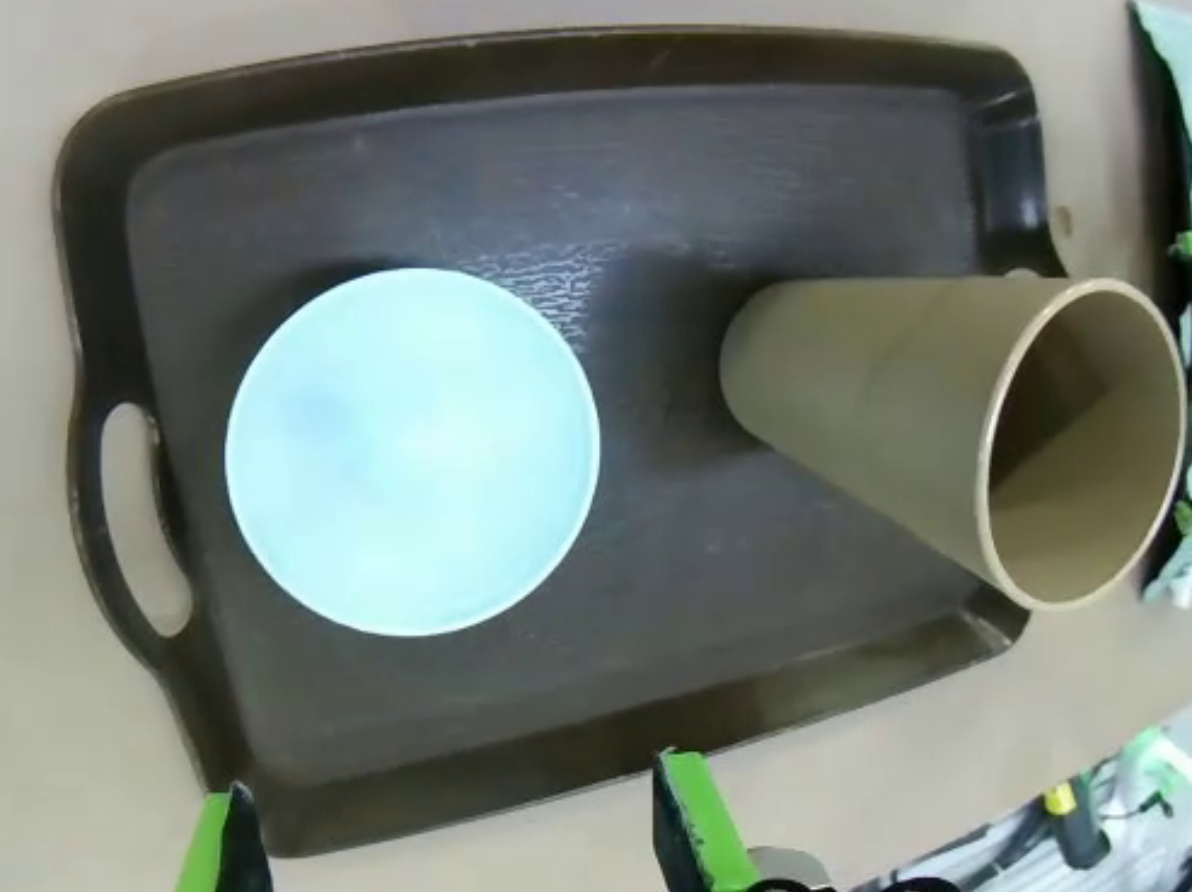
Q1. Determine the physical width of the bowl.
A1. 11.4 cm

Q2. Would you say the cup or the bowl is farther from the camera?
A2. the bowl

